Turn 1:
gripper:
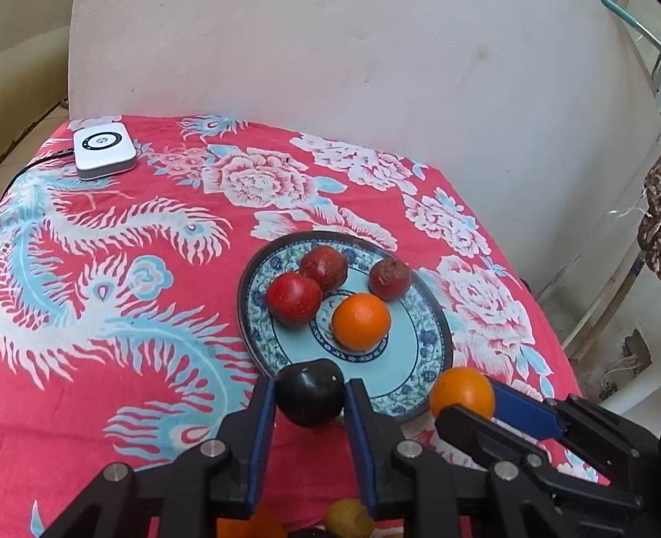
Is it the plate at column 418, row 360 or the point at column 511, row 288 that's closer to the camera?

the plate at column 418, row 360

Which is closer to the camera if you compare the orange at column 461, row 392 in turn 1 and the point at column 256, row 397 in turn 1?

the point at column 256, row 397 in turn 1

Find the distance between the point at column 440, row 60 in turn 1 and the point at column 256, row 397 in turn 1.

about 0.463 metres

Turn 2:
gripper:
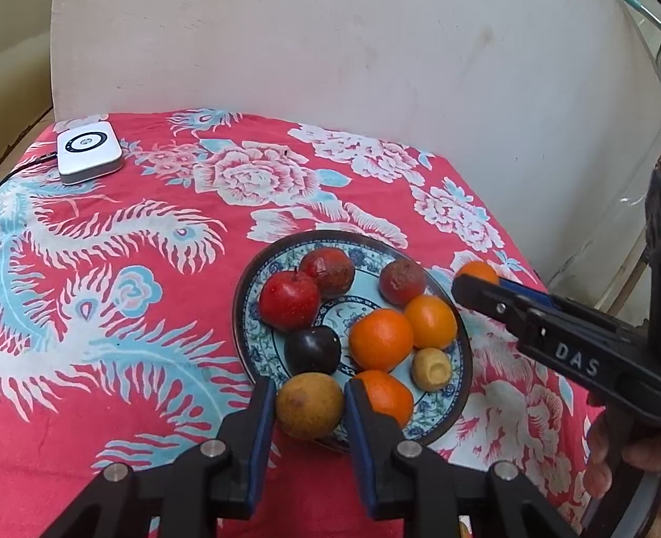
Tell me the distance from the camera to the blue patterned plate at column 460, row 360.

about 0.187 metres

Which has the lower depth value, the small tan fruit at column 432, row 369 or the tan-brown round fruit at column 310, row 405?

the tan-brown round fruit

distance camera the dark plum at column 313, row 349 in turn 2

about 0.144 metres

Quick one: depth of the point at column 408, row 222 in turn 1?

about 0.343 metres

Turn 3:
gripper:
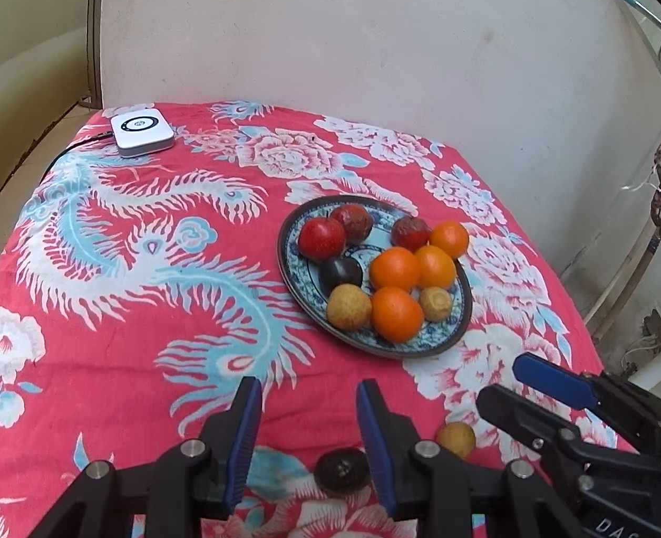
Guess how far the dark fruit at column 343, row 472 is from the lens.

about 0.120 metres

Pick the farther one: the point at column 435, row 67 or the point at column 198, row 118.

the point at column 435, row 67

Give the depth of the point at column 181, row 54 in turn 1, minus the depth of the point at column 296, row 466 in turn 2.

0.155 metres

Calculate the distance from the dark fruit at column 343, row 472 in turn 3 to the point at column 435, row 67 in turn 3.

about 0.501 metres

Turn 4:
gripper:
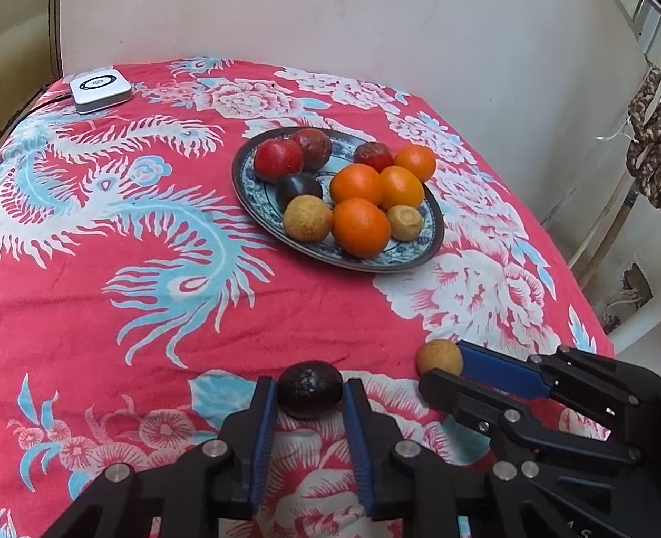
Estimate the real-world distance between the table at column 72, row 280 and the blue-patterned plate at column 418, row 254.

about 0.197 metres

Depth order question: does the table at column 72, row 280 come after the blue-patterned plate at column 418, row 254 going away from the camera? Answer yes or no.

no

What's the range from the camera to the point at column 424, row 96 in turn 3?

about 0.433 metres

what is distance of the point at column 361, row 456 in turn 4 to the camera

about 0.078 metres

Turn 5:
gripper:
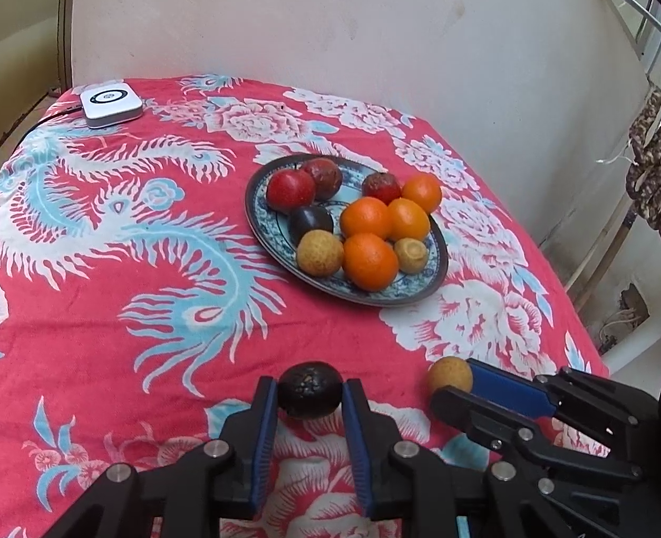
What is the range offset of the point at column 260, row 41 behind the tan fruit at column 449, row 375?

about 0.198 metres

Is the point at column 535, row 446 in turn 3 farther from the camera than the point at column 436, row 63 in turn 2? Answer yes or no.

no

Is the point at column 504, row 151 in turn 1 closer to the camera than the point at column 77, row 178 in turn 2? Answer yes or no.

no

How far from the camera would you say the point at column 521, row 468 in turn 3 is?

about 0.060 metres

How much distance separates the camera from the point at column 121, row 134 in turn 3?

about 0.257 metres

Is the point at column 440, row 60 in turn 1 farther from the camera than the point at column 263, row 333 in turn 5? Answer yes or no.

yes

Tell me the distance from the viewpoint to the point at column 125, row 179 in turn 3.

about 0.233 metres

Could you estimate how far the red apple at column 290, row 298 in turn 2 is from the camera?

about 0.152 metres

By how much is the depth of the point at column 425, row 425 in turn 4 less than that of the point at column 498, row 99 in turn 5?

0.369 metres

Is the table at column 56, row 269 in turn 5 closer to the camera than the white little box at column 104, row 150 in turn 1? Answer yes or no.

yes

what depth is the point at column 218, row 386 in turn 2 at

about 0.141 metres

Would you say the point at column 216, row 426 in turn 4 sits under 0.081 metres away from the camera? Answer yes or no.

no

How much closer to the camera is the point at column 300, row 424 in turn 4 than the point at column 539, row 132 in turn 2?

0.349 metres

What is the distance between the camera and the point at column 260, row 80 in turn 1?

about 0.338 metres

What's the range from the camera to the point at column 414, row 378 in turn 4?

about 0.151 metres

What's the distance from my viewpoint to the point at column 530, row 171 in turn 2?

about 0.543 metres

